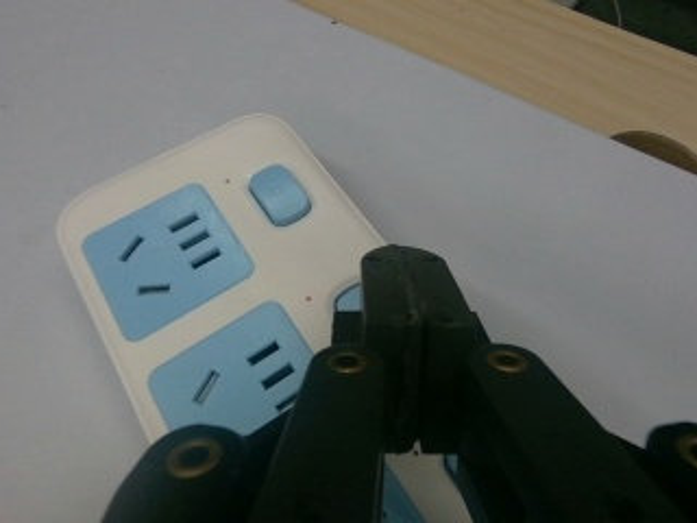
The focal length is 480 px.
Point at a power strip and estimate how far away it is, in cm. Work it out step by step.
Location: (216, 242)
Endpoints: (105, 342), (364, 218)
Size in pixels = √((364 − 105)² + (342 − 218)²) = 287 px
Physical size ≈ 6.9 cm
Distance = focal length × physical size / size in pixels = 480 × 6.9 / 287 = 11.5 cm
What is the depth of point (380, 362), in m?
0.070
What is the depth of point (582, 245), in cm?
15.6
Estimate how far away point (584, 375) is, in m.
0.136
